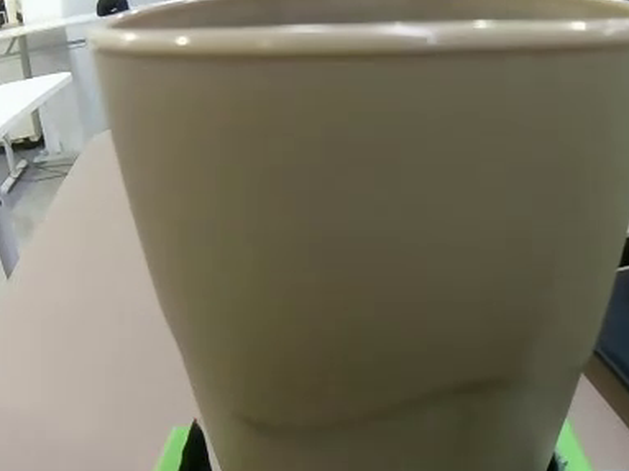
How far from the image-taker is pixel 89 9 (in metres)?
3.62

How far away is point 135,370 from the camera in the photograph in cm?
25.6

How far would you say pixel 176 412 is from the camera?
0.755ft

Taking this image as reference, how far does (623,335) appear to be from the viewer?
24.6cm

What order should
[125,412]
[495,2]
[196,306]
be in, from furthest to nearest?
[125,412]
[495,2]
[196,306]

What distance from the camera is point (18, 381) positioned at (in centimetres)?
25.1

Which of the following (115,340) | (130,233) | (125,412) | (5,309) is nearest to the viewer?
(125,412)

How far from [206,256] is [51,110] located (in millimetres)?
3690

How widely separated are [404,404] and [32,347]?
0.26 m

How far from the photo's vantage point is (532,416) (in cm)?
7.8

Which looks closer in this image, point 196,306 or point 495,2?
point 196,306

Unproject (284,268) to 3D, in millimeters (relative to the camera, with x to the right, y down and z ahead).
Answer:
(-3, 3, 61)

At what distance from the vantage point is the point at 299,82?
0.166 feet

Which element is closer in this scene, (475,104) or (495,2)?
(475,104)

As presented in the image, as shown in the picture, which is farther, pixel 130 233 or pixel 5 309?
pixel 130 233

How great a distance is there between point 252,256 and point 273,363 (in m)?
0.01

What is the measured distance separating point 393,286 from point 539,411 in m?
0.04

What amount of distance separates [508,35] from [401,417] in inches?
1.84

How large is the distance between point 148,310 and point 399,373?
25.3cm

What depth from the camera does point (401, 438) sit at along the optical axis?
74 mm

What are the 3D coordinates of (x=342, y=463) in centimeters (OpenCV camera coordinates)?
(0.4, 3.1, 7.7)

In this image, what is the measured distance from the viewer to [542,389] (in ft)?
0.24

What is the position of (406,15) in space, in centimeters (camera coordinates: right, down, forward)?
(1.9, -4.7, 12.1)
